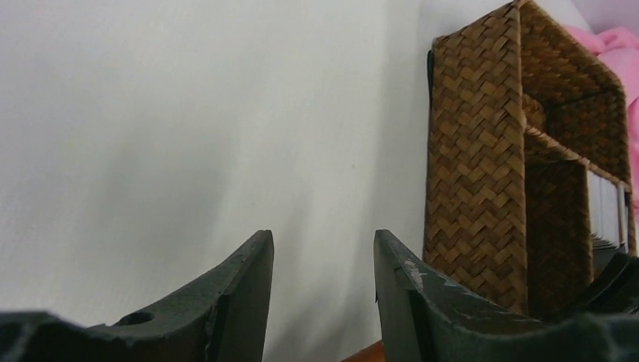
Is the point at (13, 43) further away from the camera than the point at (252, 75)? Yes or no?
no
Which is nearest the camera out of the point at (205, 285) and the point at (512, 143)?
the point at (205, 285)
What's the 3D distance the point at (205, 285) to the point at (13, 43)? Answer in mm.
155 mm
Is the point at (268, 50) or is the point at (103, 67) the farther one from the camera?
the point at (268, 50)
